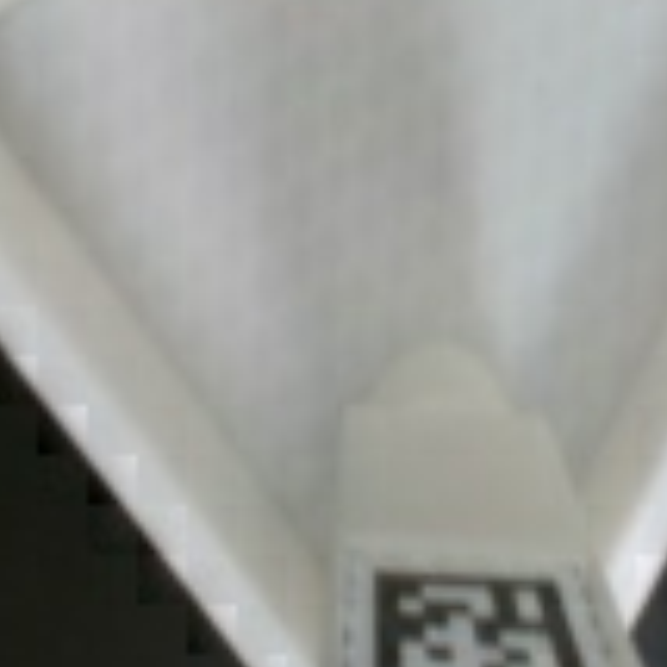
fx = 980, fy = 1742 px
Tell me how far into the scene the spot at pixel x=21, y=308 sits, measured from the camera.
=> 6.0 inches.
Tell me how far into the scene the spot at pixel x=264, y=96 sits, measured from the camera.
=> 6.8 inches.
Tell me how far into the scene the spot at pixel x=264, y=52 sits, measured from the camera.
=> 6.8 inches.
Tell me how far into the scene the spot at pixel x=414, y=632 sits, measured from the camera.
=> 3.8 inches.
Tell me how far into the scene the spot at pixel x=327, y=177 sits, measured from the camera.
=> 6.8 inches.
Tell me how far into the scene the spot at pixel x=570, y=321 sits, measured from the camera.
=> 6.8 inches.
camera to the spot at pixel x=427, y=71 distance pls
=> 6.7 inches.
